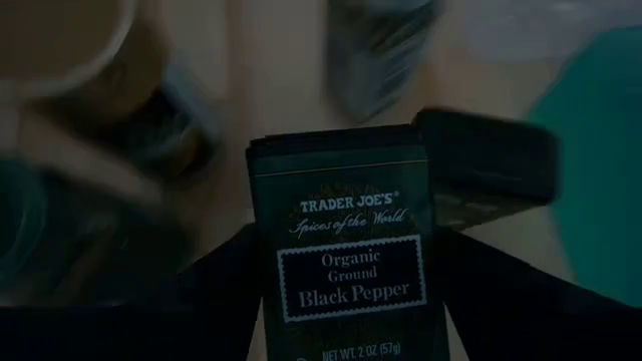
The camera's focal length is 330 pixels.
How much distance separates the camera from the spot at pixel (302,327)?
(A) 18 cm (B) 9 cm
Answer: B
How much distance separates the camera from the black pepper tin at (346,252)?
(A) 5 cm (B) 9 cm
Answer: B
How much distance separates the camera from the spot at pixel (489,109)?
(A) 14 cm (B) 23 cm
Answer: B
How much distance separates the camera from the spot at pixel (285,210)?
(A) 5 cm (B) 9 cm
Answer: B
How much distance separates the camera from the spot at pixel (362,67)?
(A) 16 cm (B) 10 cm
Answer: A
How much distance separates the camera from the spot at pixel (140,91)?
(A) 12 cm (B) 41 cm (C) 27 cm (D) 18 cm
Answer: A
